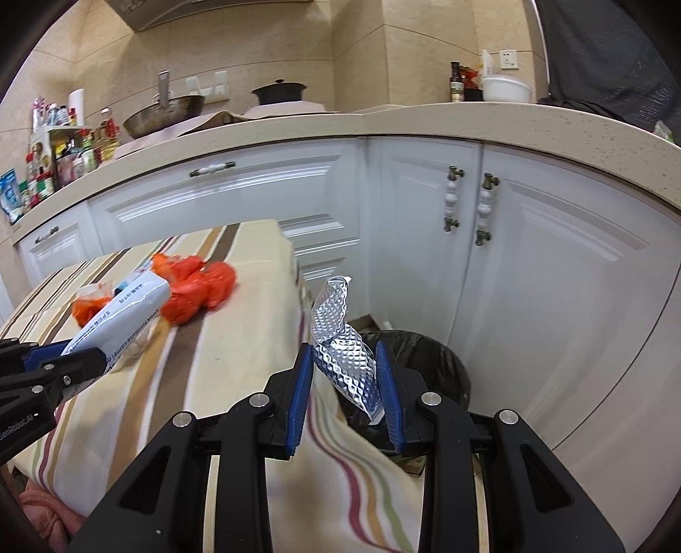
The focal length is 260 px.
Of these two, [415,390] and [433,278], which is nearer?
[415,390]

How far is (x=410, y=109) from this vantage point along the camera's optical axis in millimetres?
412

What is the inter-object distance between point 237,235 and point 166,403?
0.337 m

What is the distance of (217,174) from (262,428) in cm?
64.9

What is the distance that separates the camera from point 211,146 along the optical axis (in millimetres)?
496

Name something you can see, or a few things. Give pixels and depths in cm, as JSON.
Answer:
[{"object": "black-lined bin", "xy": [430, 353], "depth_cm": 50.1}]

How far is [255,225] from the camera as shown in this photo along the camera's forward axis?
18.49 inches

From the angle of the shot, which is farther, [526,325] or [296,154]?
[296,154]

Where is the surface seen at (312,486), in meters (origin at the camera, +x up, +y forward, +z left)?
(-0.107, 0.109, 0.017)

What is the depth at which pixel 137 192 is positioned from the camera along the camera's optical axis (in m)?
0.476

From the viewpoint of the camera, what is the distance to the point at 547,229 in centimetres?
26.7

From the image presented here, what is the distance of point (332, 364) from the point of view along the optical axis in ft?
0.373

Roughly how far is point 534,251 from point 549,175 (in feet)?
0.367

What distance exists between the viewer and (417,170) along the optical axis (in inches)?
19.65

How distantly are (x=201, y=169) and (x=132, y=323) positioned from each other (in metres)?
0.524

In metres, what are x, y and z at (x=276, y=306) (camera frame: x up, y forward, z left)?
(-0.020, 0.249, 0.066)

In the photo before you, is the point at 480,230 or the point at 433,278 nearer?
the point at 480,230

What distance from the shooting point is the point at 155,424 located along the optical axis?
12.7 centimetres
